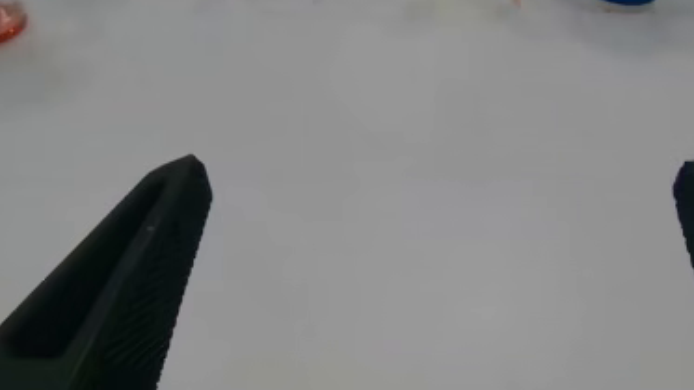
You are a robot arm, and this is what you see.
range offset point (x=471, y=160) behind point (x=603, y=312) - 78 mm
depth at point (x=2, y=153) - 356 mm
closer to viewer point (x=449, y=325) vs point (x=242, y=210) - point (x=449, y=325)
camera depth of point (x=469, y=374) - 243 mm
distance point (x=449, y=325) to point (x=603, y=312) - 71 mm
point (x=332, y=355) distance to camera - 252 mm
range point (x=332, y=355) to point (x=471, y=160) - 146 mm
